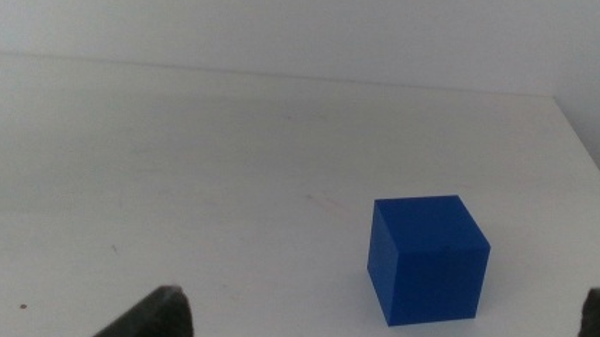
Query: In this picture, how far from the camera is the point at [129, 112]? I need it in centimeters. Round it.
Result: 55 cm.
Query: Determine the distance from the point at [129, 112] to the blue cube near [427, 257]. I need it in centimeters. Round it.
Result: 32 cm.
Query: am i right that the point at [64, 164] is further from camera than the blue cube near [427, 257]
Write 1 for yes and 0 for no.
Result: 1
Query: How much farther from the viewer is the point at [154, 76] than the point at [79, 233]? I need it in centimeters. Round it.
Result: 21 cm.
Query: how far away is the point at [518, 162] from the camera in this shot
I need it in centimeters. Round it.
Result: 52 cm.
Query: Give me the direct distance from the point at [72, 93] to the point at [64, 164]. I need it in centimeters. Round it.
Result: 12 cm.
